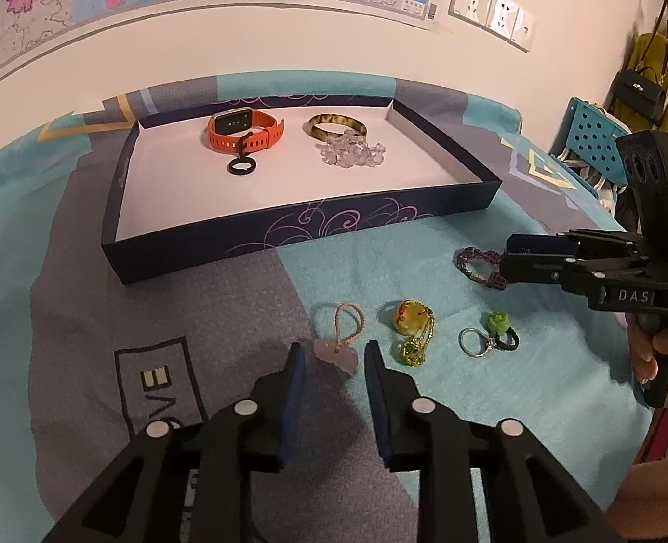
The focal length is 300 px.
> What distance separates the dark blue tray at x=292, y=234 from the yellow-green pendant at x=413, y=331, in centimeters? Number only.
8.7
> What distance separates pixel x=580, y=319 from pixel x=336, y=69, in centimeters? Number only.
40.5
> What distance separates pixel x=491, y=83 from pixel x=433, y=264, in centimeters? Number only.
51.6
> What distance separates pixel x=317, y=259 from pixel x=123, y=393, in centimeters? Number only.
12.9
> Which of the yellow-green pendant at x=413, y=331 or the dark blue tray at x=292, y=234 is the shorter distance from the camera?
yellow-green pendant
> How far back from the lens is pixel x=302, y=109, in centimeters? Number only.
28.6
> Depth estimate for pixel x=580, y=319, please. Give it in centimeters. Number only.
17.6
